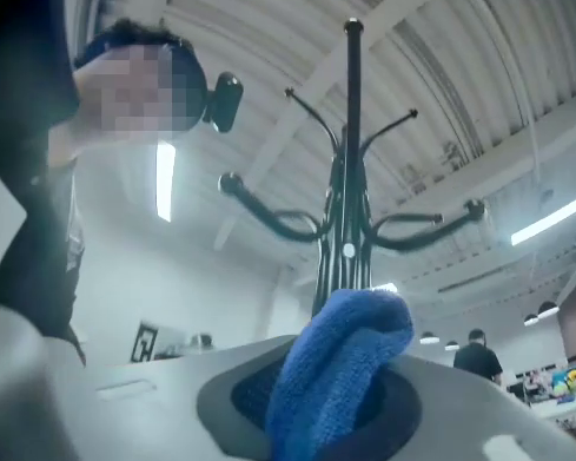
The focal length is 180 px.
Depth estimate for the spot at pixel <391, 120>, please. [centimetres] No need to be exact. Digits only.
124
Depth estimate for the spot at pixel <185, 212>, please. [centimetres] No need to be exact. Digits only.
270
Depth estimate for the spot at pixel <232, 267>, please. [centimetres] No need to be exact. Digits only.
276
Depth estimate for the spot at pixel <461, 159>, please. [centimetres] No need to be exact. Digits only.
120
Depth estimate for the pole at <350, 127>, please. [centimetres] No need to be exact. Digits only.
16
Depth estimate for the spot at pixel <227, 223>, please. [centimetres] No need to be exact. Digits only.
226
